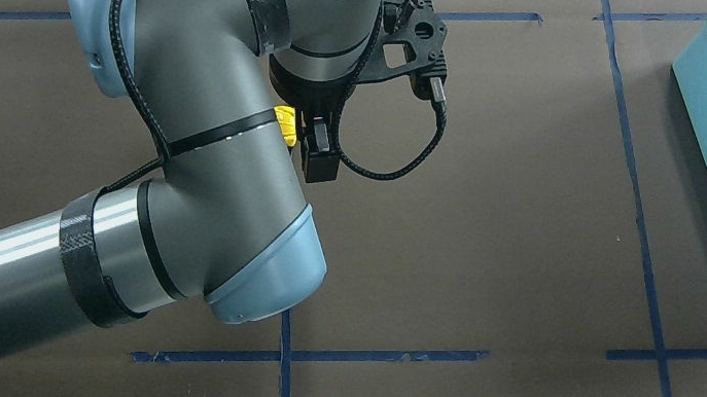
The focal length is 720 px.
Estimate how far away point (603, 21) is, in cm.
89.7
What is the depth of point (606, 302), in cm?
78.2
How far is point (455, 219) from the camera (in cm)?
81.3
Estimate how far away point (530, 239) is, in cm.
79.9
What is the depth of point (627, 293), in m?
0.785
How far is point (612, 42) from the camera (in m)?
0.892
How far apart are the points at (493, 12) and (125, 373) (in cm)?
59.8
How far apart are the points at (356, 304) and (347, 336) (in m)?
0.035
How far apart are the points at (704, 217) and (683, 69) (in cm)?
17.3
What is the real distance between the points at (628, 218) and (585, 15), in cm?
25.5
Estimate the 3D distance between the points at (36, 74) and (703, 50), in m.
0.769
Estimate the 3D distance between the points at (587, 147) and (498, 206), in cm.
13.1
